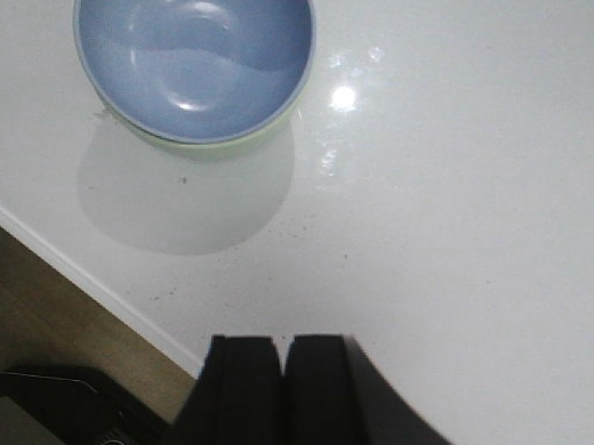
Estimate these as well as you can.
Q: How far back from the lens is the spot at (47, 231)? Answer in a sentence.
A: The spot at (47, 231) sits 35.4 cm from the camera.
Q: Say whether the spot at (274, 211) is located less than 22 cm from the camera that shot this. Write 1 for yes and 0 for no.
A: 0
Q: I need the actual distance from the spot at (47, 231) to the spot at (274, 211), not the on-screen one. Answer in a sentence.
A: The direct distance between the spot at (47, 231) and the spot at (274, 211) works out to 14.6 cm.
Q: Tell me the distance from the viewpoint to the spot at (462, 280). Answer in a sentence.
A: Relative to the camera, the spot at (462, 280) sits at a depth of 36.3 cm.
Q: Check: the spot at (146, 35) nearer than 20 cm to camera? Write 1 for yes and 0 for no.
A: 0
